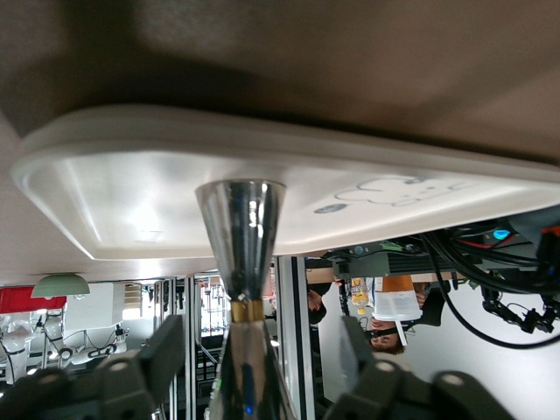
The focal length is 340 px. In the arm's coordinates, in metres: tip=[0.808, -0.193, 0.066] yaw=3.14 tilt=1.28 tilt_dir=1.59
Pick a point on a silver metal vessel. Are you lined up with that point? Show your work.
Silver metal vessel: pixel (241, 227)
Going straight down, the gripper lands at: (252, 202)
Error right in the image: about -0.002 m
Error up in the image: about 0.037 m, ignoring height (the point only appears below the landing spot because of the viewpoint)
Image right, in the arm's axes = (cos(yaw), sin(yaw)) = (cos(3.14), sin(3.14)) = (-1.000, 0.002)
Image up, in the arm's axes = (-sin(yaw), cos(yaw)) = (-0.002, -1.000)
Move = error right * image right + error up * image up = -0.002 * (-1.000, 0.002) + 0.037 * (-0.002, -1.000) = (0.002, -0.037) m
Target = tip + move = (0.808, -0.193) + (0.002, -0.037) = (0.810, -0.230) m
Length of the move = sqrt(0.002^2 + (-0.037)^2) = 0.037 m
Lined up (within 0.02 m)? 0.037 >= 0.02, so no
